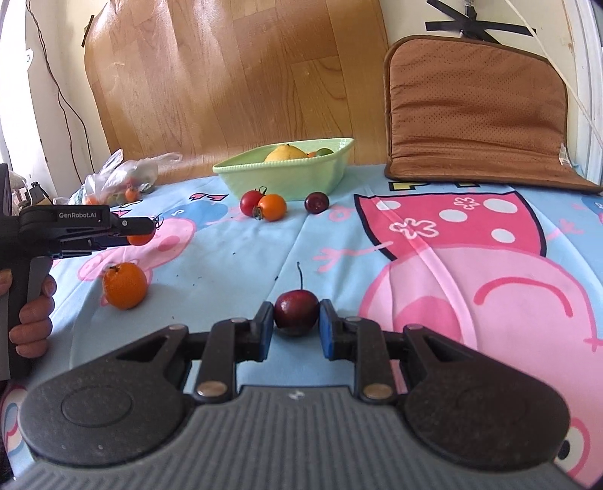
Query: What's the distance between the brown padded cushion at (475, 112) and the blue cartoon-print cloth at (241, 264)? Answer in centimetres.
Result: 45.1cm.
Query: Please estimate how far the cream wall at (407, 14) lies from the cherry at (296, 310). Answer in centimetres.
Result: 50.7cm.
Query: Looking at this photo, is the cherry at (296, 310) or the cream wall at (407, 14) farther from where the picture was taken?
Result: The cream wall.
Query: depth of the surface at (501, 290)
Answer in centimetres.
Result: 14.7cm.
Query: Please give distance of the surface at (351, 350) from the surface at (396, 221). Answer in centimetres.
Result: 18.5cm.
